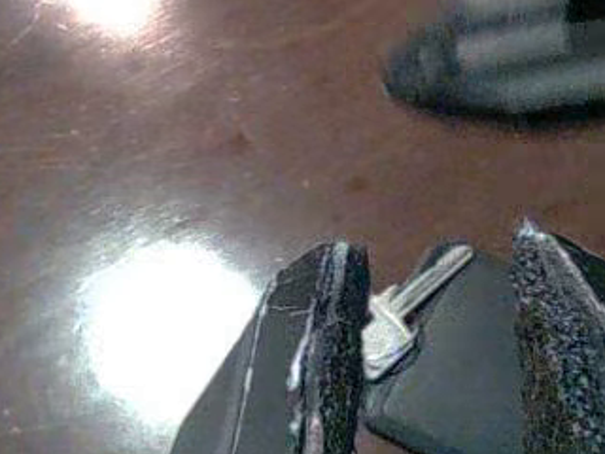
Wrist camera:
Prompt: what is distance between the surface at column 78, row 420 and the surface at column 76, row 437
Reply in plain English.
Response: The surface at column 78, row 420 and the surface at column 76, row 437 sit about 0.5 centimetres from each other.

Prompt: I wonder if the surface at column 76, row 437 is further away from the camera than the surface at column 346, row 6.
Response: No

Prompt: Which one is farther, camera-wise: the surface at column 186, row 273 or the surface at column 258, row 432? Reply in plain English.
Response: Of the surface at column 186, row 273 and the surface at column 258, row 432, the one with the larger depth is the surface at column 186, row 273.

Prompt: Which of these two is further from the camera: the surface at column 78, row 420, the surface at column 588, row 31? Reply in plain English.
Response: Of the surface at column 78, row 420 and the surface at column 588, row 31, the one farther from the camera is the surface at column 78, row 420.

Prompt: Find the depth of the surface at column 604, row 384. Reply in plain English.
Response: The distance from the camera to the surface at column 604, row 384 is 7.7 centimetres.

